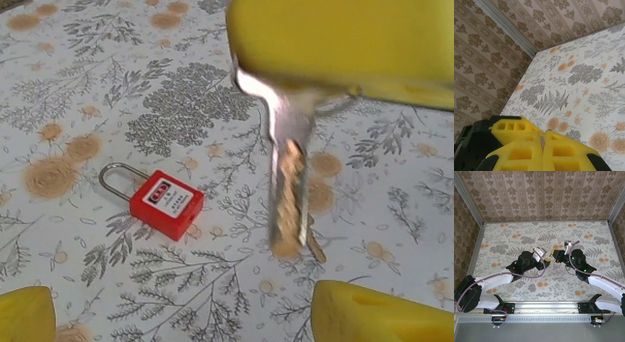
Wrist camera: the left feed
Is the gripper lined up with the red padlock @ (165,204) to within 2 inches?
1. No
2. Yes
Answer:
1
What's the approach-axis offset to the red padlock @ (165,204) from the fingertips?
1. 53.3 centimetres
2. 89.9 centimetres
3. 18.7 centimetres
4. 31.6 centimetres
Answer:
3
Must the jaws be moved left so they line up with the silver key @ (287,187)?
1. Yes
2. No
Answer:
2
